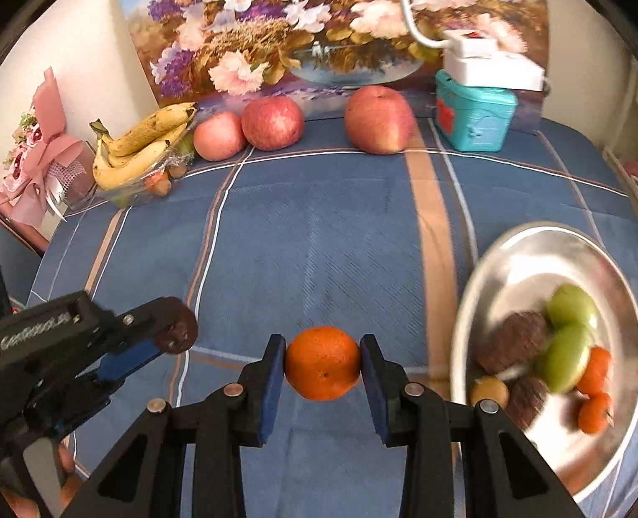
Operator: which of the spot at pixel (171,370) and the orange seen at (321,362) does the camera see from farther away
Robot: the spot at pixel (171,370)
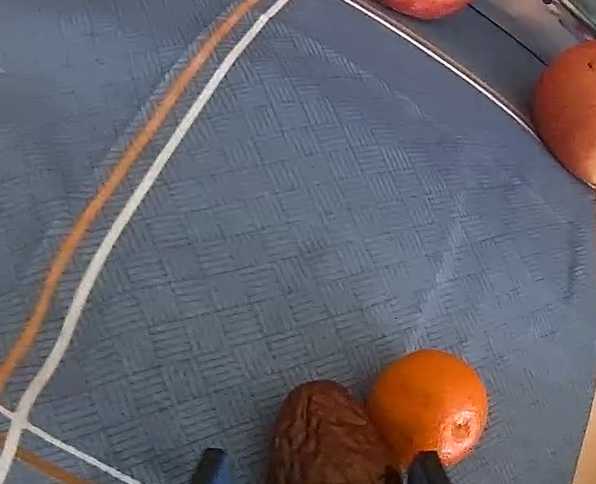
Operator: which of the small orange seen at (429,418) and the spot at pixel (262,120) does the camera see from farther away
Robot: the spot at pixel (262,120)
